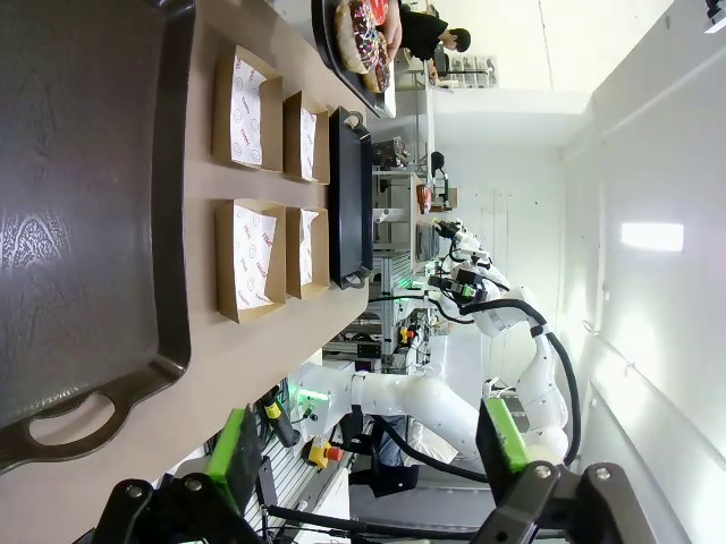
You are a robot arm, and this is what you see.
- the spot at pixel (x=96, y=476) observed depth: 0.27 m.
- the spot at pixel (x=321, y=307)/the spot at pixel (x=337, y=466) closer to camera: The spot at pixel (x=321, y=307).
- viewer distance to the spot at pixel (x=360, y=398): 1.03 m.
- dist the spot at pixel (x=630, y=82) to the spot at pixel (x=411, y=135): 2.30 m.
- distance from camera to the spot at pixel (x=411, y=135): 3.84 m.
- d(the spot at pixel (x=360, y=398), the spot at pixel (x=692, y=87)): 3.13 m.
